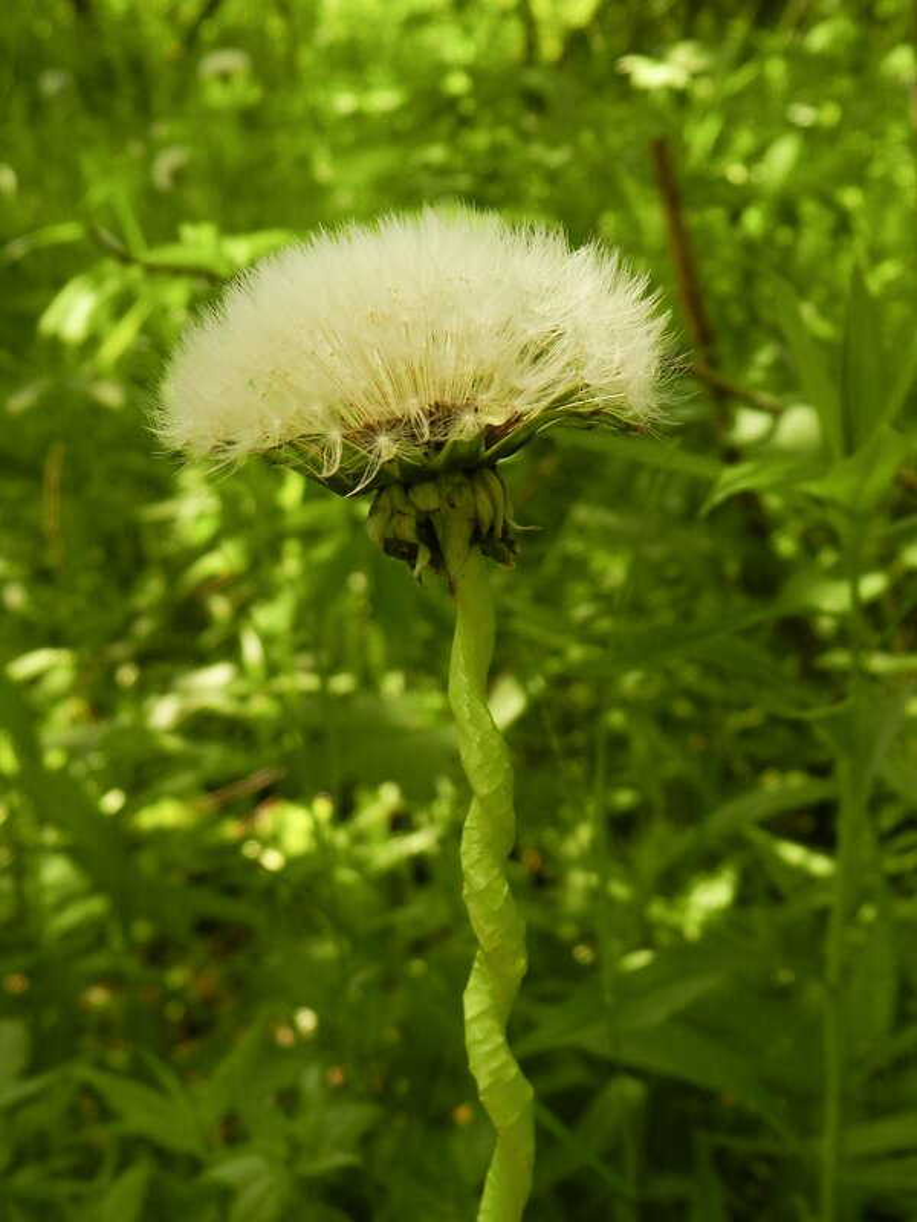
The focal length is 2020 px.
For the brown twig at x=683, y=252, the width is 5 mm.
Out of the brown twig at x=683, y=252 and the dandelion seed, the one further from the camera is the brown twig.
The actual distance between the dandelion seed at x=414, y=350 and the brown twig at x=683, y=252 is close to 261 mm.
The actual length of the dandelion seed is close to 56 mm.
